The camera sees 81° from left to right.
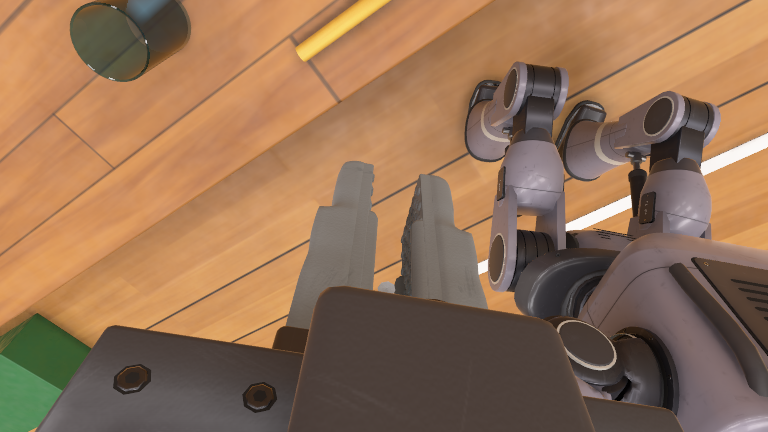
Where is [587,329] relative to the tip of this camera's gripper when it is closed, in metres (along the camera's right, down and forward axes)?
(0.198, 0.116, 0.287)

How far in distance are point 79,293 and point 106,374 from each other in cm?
218.0

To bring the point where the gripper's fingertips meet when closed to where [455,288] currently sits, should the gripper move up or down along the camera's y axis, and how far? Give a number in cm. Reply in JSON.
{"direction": "down", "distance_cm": 2.2}

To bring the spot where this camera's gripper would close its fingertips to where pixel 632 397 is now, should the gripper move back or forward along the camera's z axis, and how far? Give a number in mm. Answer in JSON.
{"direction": "forward", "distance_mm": 255}

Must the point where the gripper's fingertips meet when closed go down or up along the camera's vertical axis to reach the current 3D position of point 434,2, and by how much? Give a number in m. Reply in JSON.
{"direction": "up", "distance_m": 0.238}

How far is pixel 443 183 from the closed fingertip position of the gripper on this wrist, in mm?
22

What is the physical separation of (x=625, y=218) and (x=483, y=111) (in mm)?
766

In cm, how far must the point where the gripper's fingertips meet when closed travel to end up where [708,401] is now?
38.8

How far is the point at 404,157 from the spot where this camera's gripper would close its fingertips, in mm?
1310

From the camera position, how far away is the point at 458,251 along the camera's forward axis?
11.8cm

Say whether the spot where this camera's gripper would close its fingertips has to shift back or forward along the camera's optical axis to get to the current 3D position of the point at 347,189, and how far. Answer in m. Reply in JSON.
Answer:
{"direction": "back", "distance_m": 0.025}

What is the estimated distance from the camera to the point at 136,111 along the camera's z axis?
1.981ft

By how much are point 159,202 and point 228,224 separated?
3.183 feet

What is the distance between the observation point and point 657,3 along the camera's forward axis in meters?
1.177

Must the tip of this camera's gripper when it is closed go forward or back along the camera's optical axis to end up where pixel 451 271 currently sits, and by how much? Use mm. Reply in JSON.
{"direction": "back", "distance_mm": 47}

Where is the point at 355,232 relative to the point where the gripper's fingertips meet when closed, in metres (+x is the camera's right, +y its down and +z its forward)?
(-0.009, 0.009, -0.041)

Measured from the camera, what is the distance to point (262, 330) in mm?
1946

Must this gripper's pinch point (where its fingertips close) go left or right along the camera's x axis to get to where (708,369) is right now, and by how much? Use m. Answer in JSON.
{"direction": "right", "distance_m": 0.282}

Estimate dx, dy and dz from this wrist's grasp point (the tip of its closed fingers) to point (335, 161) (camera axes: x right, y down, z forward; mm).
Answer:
(-159, -172, 1312)

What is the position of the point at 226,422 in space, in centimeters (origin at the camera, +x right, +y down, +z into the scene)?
(-2.1, 2.8, 6.1)
